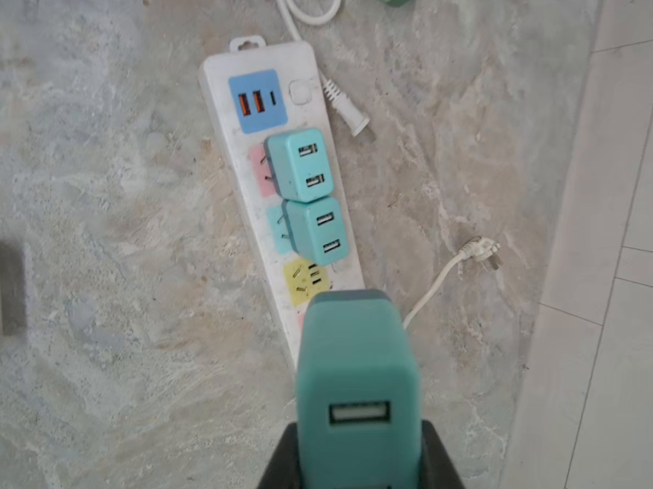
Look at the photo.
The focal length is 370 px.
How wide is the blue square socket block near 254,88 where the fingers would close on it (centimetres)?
Roughly 3 centimetres.
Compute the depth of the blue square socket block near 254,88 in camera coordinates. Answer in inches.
Roughly 10 inches.
